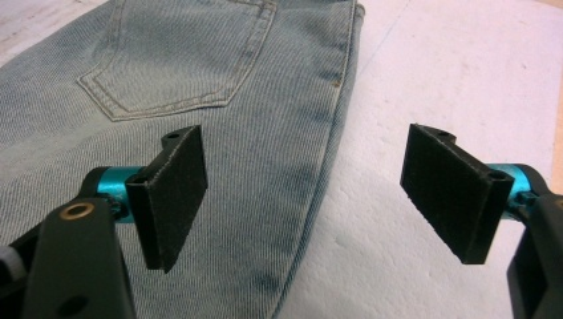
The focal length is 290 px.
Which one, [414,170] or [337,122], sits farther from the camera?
[337,122]

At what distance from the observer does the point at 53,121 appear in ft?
0.50

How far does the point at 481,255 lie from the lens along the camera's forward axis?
78mm

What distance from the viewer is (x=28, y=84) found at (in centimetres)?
16.5

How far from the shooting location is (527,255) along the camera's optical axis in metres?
0.06

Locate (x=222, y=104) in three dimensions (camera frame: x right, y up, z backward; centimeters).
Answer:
(-3.1, 3.0, -15.4)

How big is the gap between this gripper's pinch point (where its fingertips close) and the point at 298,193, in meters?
0.02

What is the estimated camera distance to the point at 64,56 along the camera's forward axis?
174mm

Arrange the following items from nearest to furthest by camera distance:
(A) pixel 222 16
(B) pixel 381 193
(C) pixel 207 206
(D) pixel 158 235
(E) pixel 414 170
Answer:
(D) pixel 158 235 → (E) pixel 414 170 → (C) pixel 207 206 → (B) pixel 381 193 → (A) pixel 222 16

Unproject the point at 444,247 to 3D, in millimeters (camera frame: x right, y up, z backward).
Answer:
(76, -41, -133)

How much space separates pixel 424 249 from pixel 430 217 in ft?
0.16

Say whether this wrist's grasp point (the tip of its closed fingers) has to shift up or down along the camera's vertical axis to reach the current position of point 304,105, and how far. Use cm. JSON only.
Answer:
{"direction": "up", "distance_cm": 3.7}

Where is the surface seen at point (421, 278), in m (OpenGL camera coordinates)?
(0.062, -0.052, -0.126)

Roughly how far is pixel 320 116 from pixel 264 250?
0.241 ft

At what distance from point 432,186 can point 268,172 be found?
71 millimetres

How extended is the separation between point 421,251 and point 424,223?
0.047ft

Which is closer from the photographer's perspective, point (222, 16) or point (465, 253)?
point (465, 253)

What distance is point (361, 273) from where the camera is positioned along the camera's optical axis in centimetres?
12.7

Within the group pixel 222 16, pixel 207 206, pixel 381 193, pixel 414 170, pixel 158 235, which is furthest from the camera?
pixel 222 16

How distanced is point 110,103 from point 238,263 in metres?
0.12

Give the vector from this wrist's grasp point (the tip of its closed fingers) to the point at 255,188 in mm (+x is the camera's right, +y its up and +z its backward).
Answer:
(-20, -4, -17)

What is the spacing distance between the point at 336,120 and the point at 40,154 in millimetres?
141

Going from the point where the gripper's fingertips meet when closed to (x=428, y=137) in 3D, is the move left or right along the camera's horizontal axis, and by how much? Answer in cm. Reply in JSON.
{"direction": "right", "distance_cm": 3.9}

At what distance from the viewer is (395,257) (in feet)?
0.43

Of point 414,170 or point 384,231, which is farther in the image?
point 384,231

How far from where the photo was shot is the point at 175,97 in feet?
0.52

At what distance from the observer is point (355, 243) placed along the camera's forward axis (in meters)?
0.13
